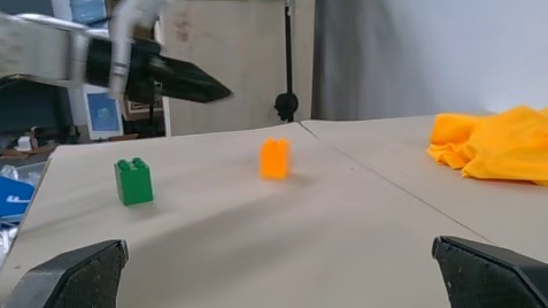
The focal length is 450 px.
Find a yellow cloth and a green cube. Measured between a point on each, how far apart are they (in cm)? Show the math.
Yellow cloth: at (516, 144), depth ≈ 56.5 cm
Green cube: at (133, 172), depth ≈ 47.9 cm
Offset in the image plane ≈ 45.8 cm
Depth offset = 56.5 - 47.9 = 8.6 cm
Distance = √(offset in the image plane² + depth offset²) = √(45.8² + 8.6²) = 46.6 cm
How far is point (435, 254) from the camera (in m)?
0.108
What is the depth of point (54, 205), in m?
0.497
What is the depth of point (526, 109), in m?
0.595
